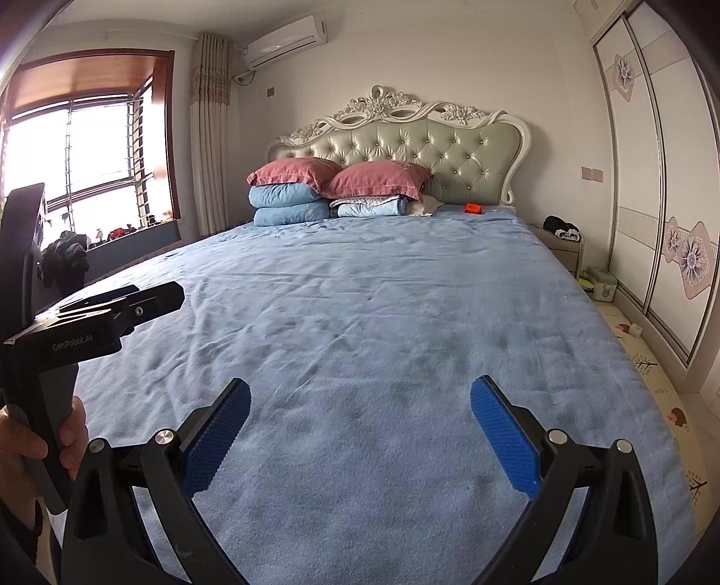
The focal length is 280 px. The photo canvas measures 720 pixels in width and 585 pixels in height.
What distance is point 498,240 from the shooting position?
2.725 ft

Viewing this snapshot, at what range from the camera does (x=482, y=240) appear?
0.856 meters

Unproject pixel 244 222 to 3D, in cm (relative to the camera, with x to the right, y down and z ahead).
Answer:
(-103.6, -73.0, 228.8)

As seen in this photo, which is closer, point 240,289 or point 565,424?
point 565,424

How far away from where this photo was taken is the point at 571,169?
136.9cm

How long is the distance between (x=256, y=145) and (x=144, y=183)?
1235mm

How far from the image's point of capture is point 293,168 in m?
1.627

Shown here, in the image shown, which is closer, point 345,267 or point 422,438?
point 422,438

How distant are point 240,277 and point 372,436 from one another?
60.8 centimetres

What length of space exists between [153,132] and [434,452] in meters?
2.929

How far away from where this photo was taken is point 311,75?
177.0 cm

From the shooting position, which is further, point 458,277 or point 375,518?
point 458,277

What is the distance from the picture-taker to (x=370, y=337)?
369 mm

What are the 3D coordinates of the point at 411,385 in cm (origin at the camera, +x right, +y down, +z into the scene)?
(5.3, 8.4, 27.0)

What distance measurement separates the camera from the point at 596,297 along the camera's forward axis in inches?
55.30

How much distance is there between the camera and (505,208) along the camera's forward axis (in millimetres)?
1585

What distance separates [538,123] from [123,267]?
3161 mm
